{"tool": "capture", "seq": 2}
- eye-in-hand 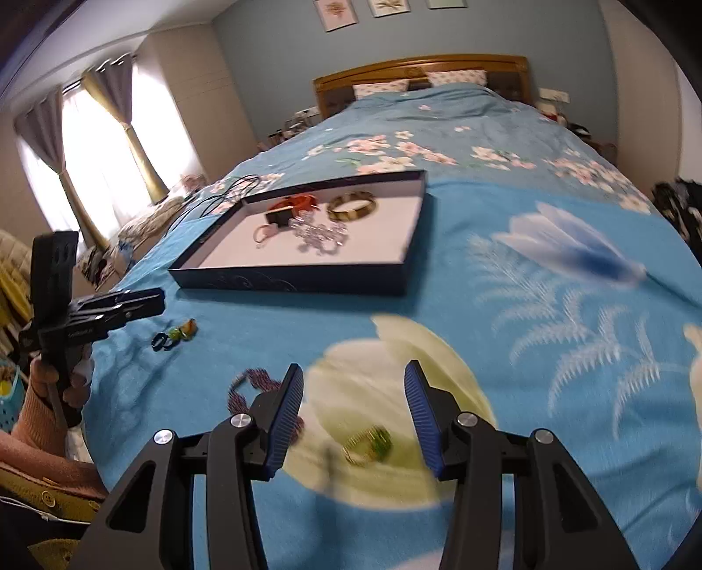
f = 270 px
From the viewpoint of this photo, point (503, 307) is 6 inches away.
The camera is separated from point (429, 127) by 34 inches.
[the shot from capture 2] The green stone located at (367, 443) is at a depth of 5 inches.
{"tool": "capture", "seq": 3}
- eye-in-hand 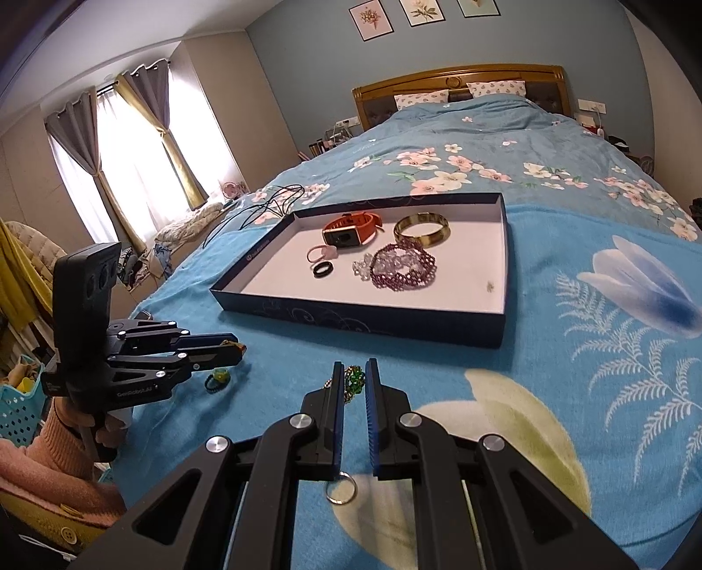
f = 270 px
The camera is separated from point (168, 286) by 17 inches.
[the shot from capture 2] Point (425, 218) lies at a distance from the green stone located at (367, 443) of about 9 inches.
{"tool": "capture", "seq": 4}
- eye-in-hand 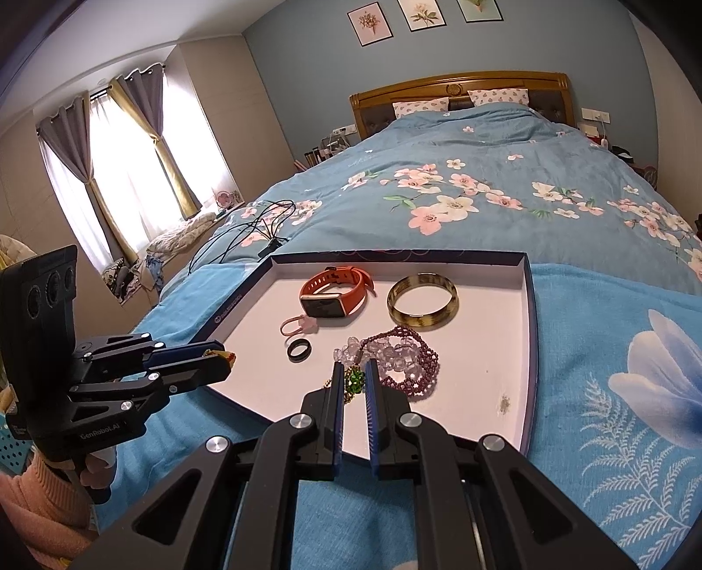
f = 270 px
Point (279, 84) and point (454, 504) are 122 inches apart.
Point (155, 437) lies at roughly 8 inches from the camera.
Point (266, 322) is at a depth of 11 inches.
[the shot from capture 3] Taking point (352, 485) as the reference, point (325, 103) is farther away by 78 inches.
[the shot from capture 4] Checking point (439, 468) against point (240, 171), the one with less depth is point (439, 468).
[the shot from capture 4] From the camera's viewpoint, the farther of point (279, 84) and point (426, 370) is point (279, 84).
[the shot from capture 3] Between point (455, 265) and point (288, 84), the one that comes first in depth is point (455, 265).
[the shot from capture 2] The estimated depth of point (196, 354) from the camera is 8 inches.
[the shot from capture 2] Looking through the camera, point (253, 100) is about 83 inches away.
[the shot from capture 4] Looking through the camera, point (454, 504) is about 2 inches away.
